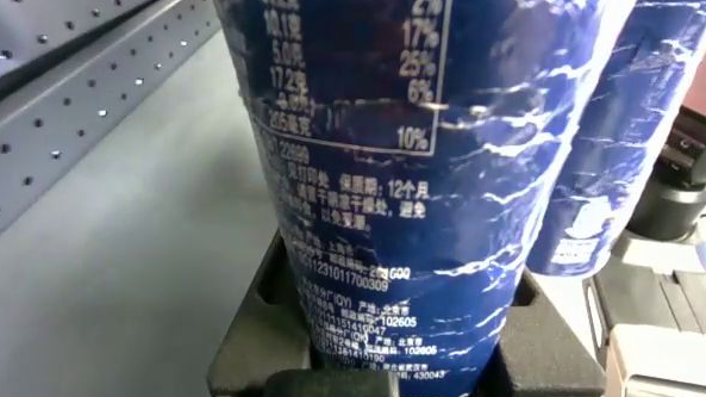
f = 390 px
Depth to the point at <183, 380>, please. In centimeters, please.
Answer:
17.5
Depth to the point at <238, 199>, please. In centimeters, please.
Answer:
26.2
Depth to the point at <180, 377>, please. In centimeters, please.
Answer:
17.5
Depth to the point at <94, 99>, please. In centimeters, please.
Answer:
28.7
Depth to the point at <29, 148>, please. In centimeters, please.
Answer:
23.7
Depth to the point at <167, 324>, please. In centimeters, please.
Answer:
19.4
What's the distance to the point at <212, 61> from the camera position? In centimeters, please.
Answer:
40.8
